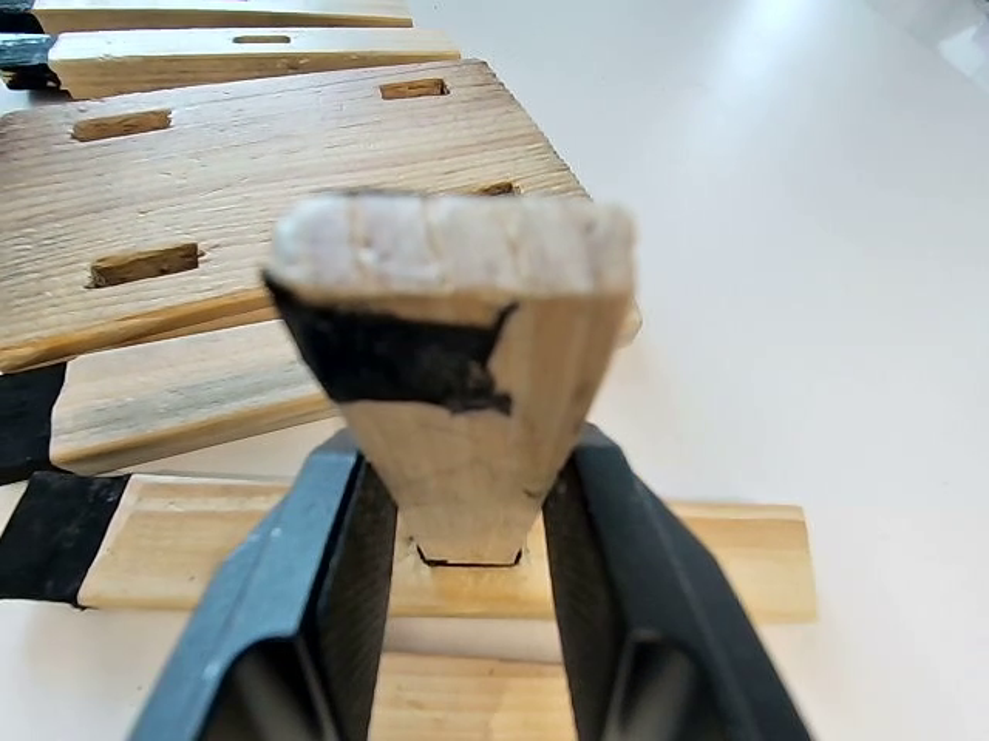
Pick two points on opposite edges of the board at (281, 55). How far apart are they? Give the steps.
Actual size ≈ 19.7 cm
Edges: (50, 67), (454, 47)
Size in pixels = √((454 - 50)² + (67 - 47)²) = 404 px
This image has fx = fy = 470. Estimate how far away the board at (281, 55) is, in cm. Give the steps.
Distance = focal length · actual size / size in pixels = 470 · 19.7 / 404 = 22.9 cm
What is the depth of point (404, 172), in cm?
18.4
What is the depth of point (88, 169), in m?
0.166
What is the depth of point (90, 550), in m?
0.113
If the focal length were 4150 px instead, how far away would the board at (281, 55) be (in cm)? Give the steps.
Distance = focal length · actual size / size in pixels = 4150 · 19.7 / 404 = 202.4 cm
